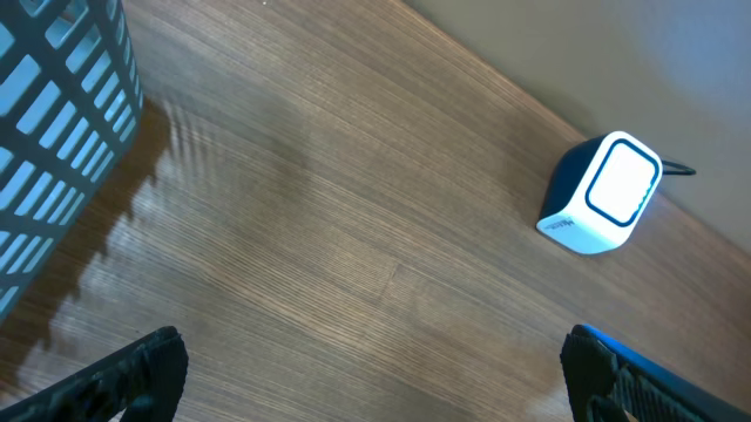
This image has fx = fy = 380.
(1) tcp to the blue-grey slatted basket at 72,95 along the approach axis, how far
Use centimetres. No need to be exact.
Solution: 14
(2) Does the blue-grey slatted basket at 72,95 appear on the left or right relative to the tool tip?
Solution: left
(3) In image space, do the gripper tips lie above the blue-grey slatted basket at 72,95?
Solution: no
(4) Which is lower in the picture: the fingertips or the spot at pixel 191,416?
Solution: the spot at pixel 191,416
